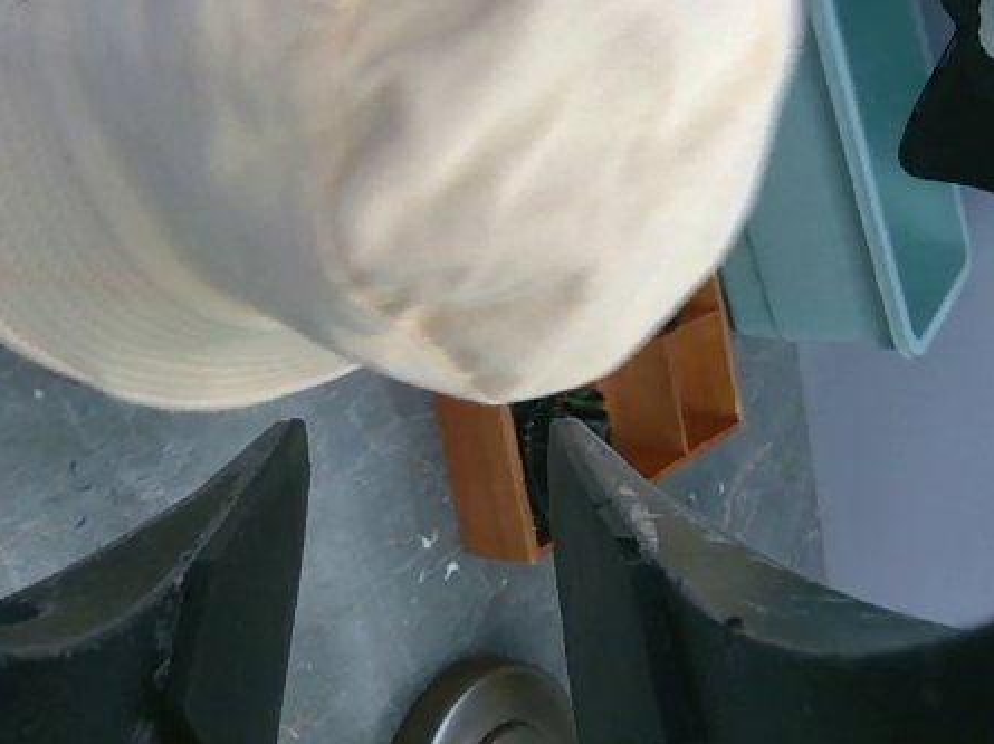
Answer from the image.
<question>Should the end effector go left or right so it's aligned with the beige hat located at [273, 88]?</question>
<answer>Left.</answer>
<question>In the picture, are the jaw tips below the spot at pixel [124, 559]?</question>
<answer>No.</answer>
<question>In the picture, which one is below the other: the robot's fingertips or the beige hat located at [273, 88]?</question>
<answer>The robot's fingertips.</answer>
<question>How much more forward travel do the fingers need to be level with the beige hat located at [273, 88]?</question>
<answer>0.058 meters.</answer>
